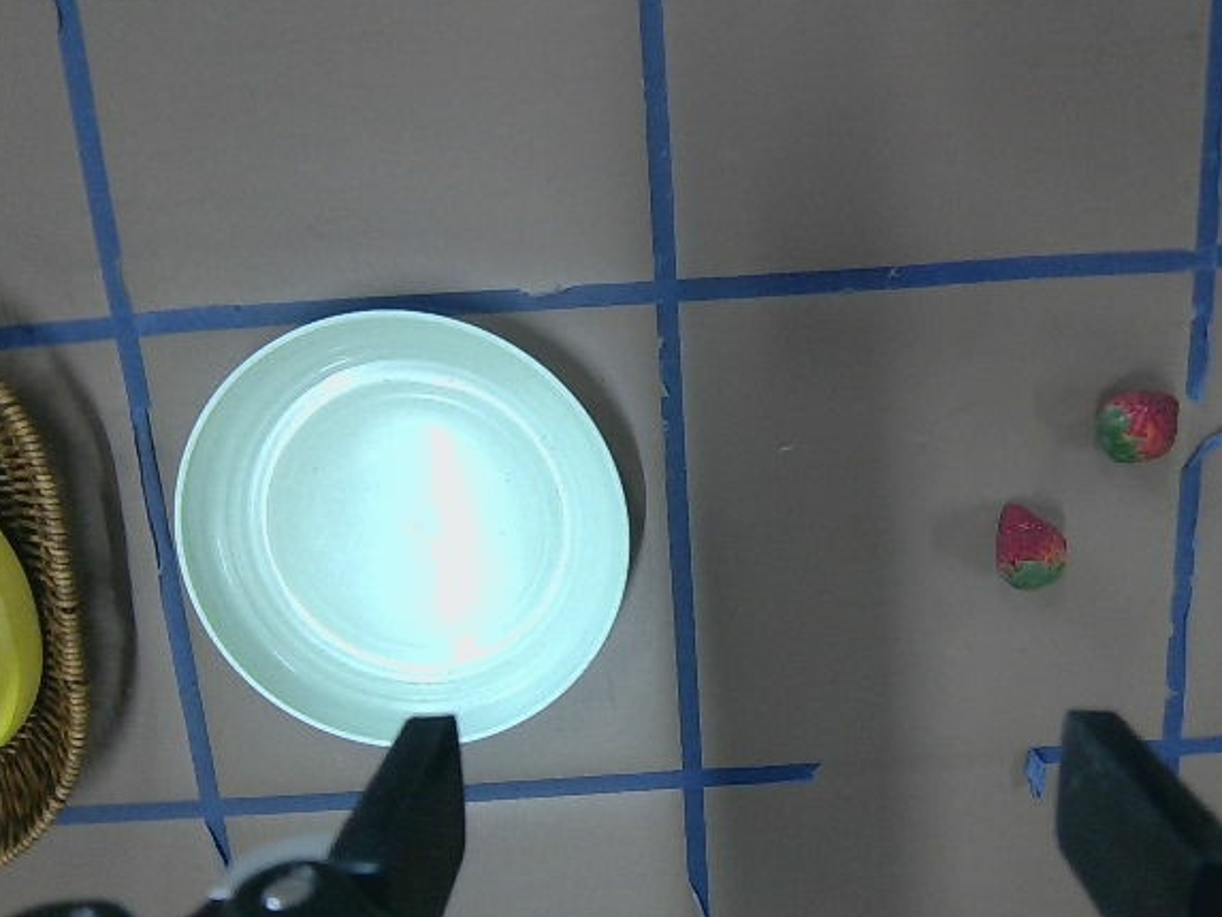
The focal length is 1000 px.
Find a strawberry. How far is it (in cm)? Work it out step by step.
Location: (1033, 549)
Edges: (1032, 512), (1032, 587)
Apparent span = 587 - 512 = 75 px
Real span ≈ 3.4 cm
Distance from the camera = focal length * real span / apparent span = 1000 * 3.4 / 75 = 45.3 cm
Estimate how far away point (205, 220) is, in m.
0.425
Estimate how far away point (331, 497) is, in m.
0.449
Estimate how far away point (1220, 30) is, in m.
0.418
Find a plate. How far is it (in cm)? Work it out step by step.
Location: (402, 506)
Edges: (175, 527), (628, 527)
Apparent span = 628 - 175 = 453 px
Real span ≈ 19.8 cm
Distance from the camera = focal length * real span / apparent span = 1000 * 19.8 / 453 = 43.7 cm
